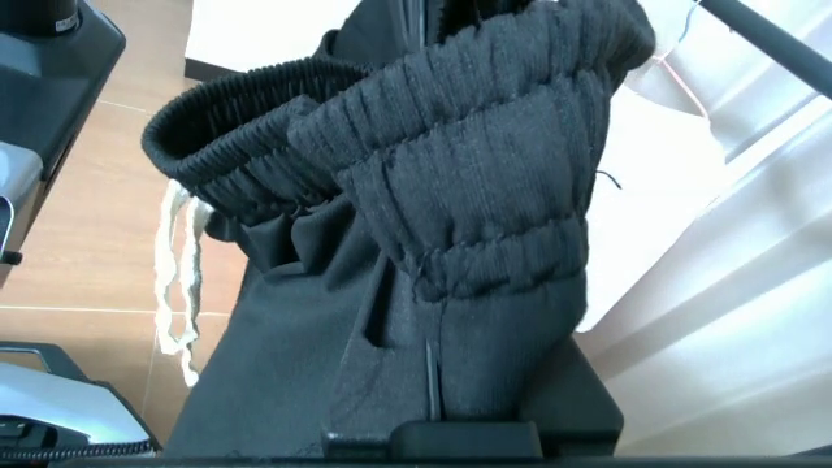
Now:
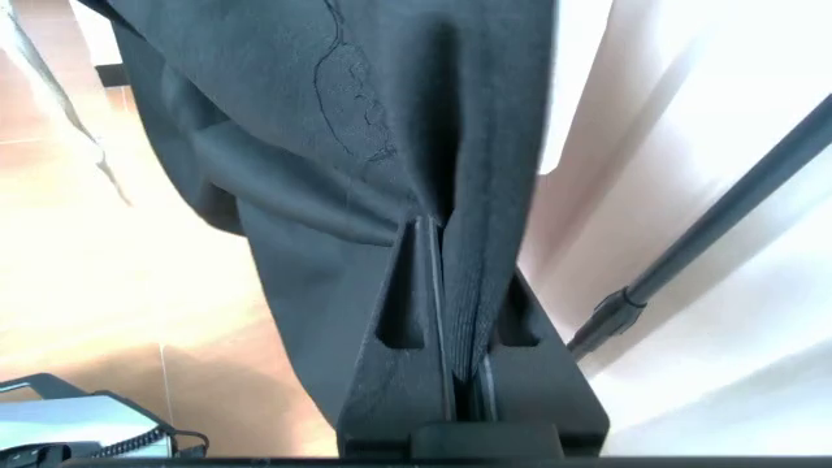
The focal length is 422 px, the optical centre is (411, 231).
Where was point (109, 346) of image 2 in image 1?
[106, 328]
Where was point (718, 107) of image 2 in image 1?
[745, 343]
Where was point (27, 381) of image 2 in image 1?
[38, 349]
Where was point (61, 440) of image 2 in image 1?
[52, 422]
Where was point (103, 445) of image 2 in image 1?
[92, 441]
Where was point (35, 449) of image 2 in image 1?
[22, 422]
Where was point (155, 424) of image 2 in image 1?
[146, 436]
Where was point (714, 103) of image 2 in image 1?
[743, 339]
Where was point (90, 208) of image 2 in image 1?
[134, 185]
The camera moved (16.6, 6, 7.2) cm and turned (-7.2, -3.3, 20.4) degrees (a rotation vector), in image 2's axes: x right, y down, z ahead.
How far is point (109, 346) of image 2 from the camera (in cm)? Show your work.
In image 1: (106, 328)
Lens distortion: small
Without the rotation = (106, 328) rotated by (7.2, 3.3, -20.4) degrees = (190, 361)
Shift in x = 190 - 109 = 81 px
Pixels from centre = 190 - 411 = -221 px
Depth = (focal length * move right - pixels from centre * move ahead) / shift = (422 * 16.6 - (-221) * 7.2) / 81 = (7005.2 - (-1591.2)) / 81 = 8596.4 / 81 = 106.1 cm
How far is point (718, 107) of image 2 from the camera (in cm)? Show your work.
In image 1: (745, 343)
Lens distortion: too large to triangulate
Depth by eye ≈ 53.4 cm
